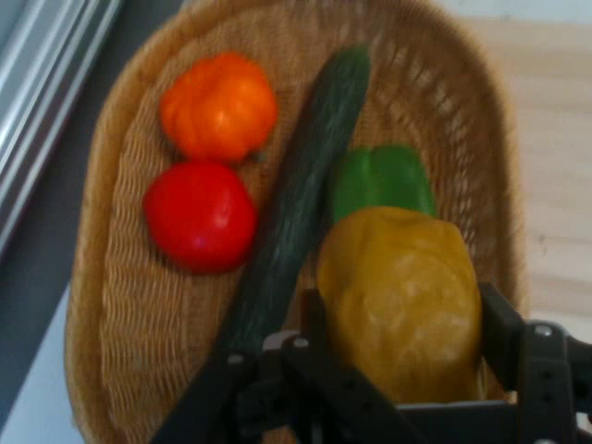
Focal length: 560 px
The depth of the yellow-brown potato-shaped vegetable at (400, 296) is 15.6 cm.
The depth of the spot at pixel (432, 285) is 15.9 cm.
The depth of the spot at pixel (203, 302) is 38.5 cm.
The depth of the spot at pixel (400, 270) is 15.9 cm.
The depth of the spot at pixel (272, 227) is 35.1 cm.
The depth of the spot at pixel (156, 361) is 36.3 cm.
